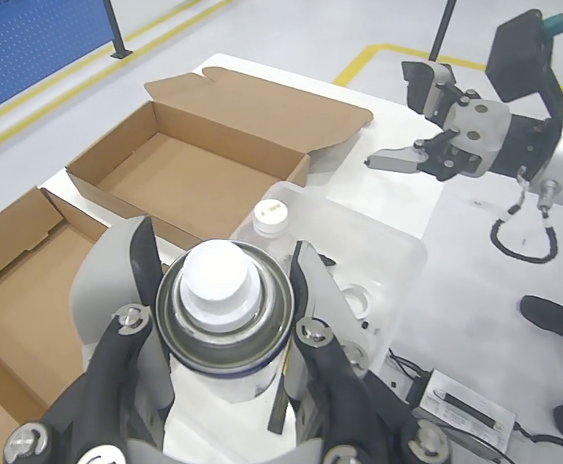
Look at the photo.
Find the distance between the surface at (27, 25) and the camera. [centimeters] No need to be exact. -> Approximately 187 cm.
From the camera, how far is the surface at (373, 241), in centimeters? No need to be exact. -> Approximately 44 cm.
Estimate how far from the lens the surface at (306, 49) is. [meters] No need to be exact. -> Approximately 2.48 m.
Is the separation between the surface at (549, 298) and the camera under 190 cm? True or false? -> True.
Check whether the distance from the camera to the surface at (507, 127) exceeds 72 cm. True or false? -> False.
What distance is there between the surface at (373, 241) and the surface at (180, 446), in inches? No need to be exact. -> Approximately 13 in.
